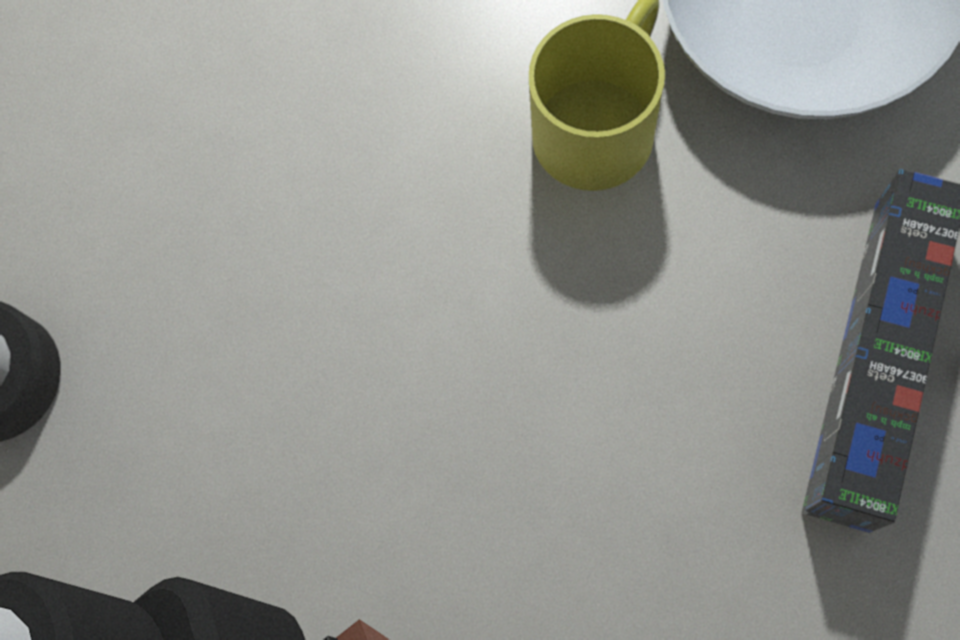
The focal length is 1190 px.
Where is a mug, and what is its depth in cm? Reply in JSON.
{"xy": [596, 96], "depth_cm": 72.8}
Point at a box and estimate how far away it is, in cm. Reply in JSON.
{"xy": [885, 354], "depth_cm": 62.2}
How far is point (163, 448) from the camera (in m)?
0.69
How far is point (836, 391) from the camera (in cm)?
65.2
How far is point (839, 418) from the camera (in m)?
0.62
